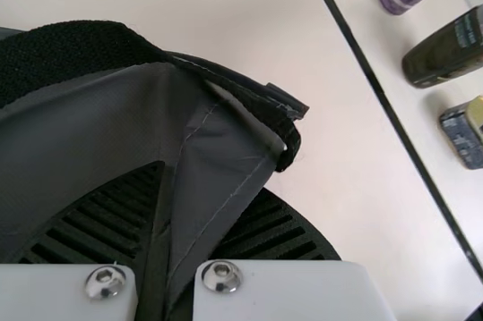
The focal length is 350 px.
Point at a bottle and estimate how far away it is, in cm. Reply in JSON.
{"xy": [461, 46], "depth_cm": 43.9}
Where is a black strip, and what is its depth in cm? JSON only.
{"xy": [418, 160], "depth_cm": 48.6}
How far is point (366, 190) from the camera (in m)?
0.44
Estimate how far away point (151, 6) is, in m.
0.41
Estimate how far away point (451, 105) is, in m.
0.54
